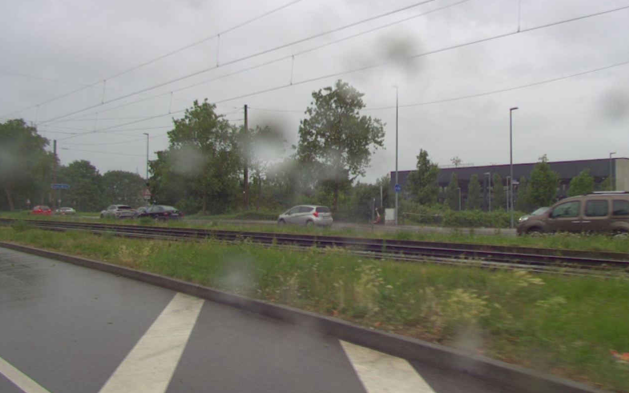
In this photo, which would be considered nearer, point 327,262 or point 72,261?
point 327,262

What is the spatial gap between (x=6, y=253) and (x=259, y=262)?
10899 millimetres

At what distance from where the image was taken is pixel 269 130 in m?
47.1

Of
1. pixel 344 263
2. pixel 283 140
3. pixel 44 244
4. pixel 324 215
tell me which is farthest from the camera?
pixel 283 140

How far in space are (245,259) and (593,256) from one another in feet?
28.4

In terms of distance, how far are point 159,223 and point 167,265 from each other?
20.4m

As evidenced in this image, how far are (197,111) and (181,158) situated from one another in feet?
17.9

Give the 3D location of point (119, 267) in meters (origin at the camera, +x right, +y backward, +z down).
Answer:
(-3.86, -10.35, 1.38)

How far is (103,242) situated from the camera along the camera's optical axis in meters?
15.7

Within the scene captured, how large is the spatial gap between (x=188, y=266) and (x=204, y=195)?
171 ft

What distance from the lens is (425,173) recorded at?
47.0 metres

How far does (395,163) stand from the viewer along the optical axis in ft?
121

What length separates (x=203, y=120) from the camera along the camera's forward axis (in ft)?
189

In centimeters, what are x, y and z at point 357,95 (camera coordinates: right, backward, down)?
(343, -3943, -777)

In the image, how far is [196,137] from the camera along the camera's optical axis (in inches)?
2221

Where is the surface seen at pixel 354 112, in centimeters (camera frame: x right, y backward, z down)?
(325, -3986, -656)

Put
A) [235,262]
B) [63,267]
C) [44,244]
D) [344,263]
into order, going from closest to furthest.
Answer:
[344,263]
[235,262]
[63,267]
[44,244]

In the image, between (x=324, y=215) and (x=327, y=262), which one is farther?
(x=324, y=215)

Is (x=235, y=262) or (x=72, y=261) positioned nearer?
(x=235, y=262)

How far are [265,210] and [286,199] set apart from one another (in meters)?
10.8

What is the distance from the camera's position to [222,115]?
5908 cm

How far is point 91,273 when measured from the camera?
34.7ft

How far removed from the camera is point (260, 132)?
4696 cm
